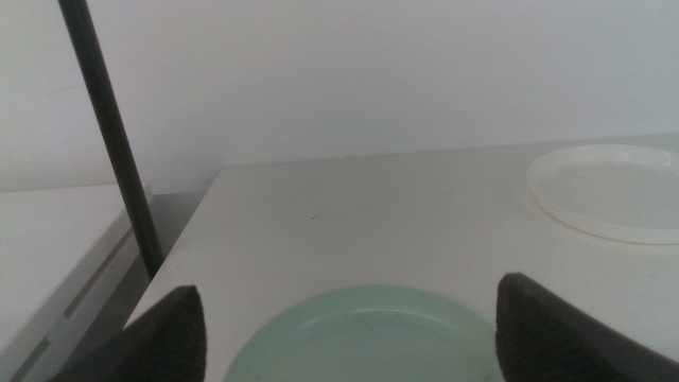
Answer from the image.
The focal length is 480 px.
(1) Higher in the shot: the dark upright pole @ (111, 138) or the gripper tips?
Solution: The dark upright pole @ (111, 138).
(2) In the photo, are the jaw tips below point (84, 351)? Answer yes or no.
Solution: No.
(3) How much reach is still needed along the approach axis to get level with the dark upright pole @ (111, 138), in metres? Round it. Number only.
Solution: 0.30
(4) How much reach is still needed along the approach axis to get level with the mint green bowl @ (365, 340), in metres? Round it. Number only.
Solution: 0.18
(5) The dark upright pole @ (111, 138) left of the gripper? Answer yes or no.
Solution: Yes.
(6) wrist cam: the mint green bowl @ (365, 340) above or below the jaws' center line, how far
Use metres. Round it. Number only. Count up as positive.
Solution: -0.15
